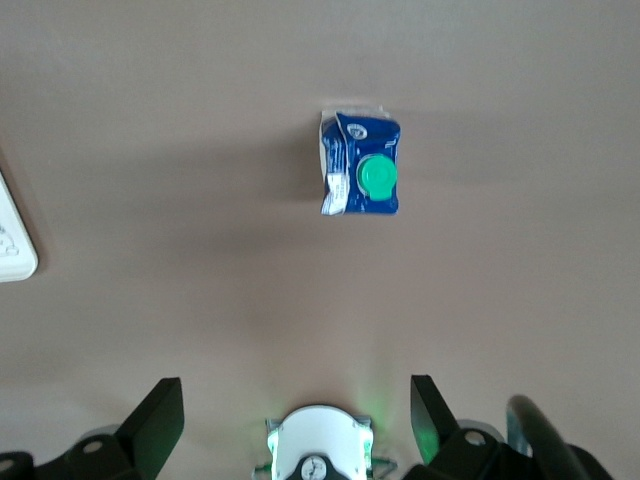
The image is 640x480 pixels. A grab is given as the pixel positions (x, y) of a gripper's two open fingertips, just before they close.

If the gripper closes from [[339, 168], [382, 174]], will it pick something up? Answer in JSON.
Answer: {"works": false, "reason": "too_narrow"}

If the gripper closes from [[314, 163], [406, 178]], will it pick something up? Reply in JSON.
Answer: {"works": true}

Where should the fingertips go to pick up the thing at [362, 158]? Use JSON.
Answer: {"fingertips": [[314, 164], [406, 164]]}

